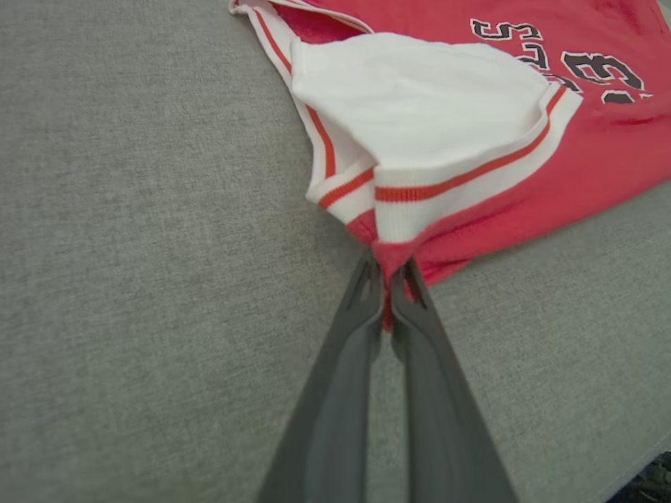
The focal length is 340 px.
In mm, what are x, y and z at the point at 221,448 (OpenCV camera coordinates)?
(-36, 62, 113)

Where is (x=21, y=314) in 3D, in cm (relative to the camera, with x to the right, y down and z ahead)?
(-9.9, 2.0, 11.6)

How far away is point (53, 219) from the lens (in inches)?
5.05

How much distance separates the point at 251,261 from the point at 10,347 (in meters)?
0.08

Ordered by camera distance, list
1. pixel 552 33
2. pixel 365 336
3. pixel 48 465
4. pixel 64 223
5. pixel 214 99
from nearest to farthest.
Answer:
pixel 365 336 → pixel 48 465 → pixel 64 223 → pixel 214 99 → pixel 552 33

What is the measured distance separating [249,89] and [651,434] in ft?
0.85

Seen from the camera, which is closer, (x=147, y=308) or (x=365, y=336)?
(x=365, y=336)

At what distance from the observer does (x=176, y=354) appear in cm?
12.0

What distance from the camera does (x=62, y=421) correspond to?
0.11m

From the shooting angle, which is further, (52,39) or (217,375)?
(52,39)

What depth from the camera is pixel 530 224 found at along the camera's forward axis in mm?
152

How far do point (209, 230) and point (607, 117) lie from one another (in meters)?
0.25

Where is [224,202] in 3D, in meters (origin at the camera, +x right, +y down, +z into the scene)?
(-0.044, -0.020, 0.141)

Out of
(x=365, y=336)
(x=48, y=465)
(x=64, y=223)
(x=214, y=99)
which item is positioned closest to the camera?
(x=365, y=336)

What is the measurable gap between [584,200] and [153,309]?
0.680 ft

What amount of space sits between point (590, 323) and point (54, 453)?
0.21 metres

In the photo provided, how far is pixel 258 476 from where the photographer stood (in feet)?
0.37

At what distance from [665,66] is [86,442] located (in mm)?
465

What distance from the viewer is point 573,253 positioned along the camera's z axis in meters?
0.17

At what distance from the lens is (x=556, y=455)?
0.13 m

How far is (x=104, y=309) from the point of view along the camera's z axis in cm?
12.0

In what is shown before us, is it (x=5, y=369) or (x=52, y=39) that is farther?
(x=52, y=39)

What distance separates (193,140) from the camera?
14.9 centimetres
